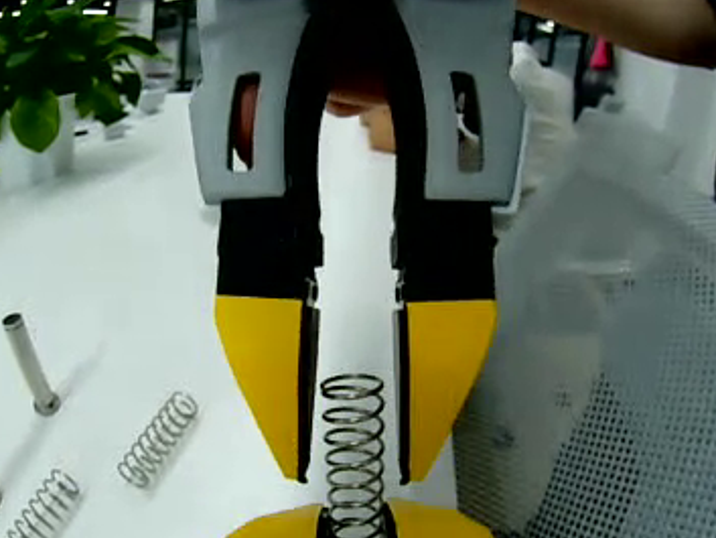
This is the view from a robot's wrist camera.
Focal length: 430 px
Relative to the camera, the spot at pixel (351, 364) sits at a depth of 25.4 cm.
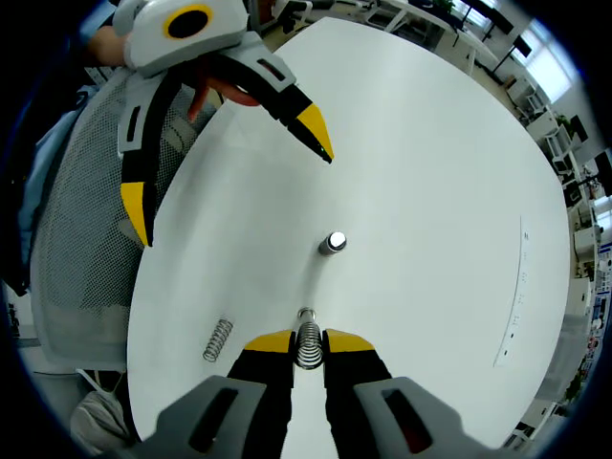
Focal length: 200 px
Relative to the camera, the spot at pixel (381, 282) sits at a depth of 20.5 cm.
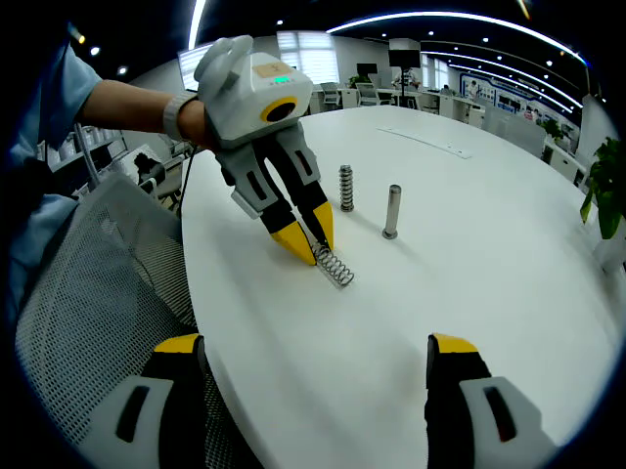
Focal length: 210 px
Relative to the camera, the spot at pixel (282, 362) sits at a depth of 13.7 cm.
